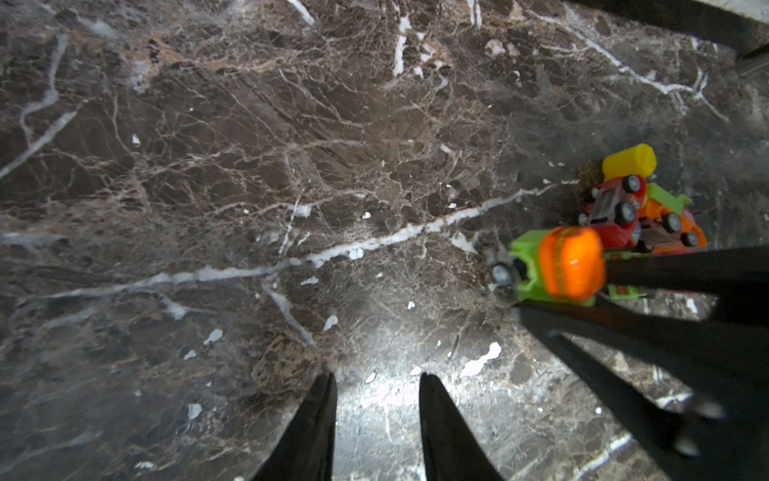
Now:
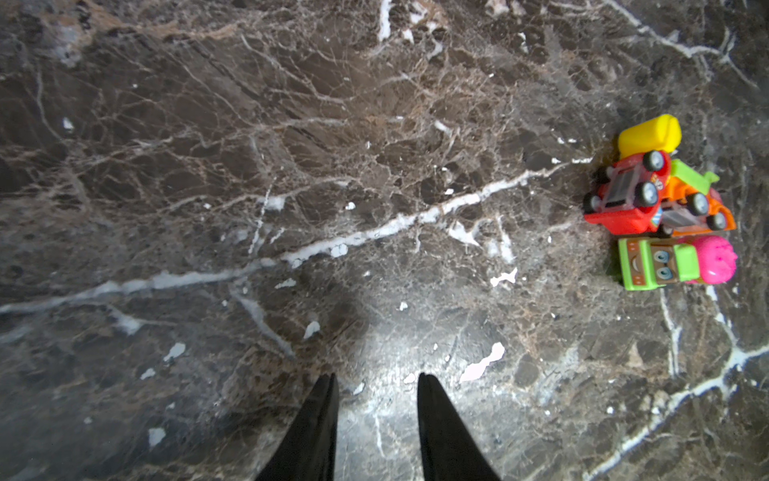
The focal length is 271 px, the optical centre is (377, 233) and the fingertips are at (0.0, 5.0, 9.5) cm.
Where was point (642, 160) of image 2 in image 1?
[622, 183]
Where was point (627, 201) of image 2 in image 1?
[609, 219]
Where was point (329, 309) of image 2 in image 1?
[346, 305]
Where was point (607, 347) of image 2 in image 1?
[595, 351]
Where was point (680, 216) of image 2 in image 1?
[658, 233]
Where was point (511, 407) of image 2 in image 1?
[507, 403]
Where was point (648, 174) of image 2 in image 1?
[627, 195]
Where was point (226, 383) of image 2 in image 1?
[255, 367]
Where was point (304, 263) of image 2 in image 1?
[325, 264]
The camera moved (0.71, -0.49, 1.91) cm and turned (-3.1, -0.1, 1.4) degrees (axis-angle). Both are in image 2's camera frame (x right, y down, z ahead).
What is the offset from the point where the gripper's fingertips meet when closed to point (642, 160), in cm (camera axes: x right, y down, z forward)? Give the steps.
In image 1: (622, 183)
Lens distortion: small
Without the rotation = (622, 183) rotated by (3.1, 0.1, -1.4) degrees = (624, 161)
Disparity in x = 624 - 642 = -18 px
Pixels from centre = 624 - 377 = 247 px
Depth = (focal length · move right - pixels from centre · move ahead) / disparity = (271 · 0.71 - 247 · 1.91) / (-18) = (192.41 - 471.77) / (-18) = -279.36 / (-18) = 15.5 cm
Right of the camera ≈ 15.2 cm
Down from the camera ≈ -3.9 cm
Offset = (right, down, depth) - fingertips = (15.2, -3.9, 15.5) - (0.0, 5.0, 9.5) = (15.2, -8.9, 6.0) cm
Would closing now pinch that exact spot? no
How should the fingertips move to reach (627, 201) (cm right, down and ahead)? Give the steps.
In image 1: (609, 219)
Lens distortion: small
Without the rotation = (609, 219) rotated by (3.1, 0.1, -1.4) degrees = (610, 198)
Disparity in x = 610 - 627 = -17 px
Pixels from centre = 610 - 377 = 233 px
Depth = (focal length · move right - pixels from centre · move ahead) / disparity = (271 · 0.71 - 233 · 1.91) / (-17) = (192.41 - 445.03) / (-17) = -252.62 / (-17) = 14.9 cm
Right of the camera ≈ 13.8 cm
Down from the camera ≈ -1.6 cm
Offset = (right, down, depth) - fingertips = (13.8, -1.6, 14.9) - (0.0, 5.0, 9.5) = (13.8, -6.6, 5.4) cm
Would closing now pinch that exact spot? no
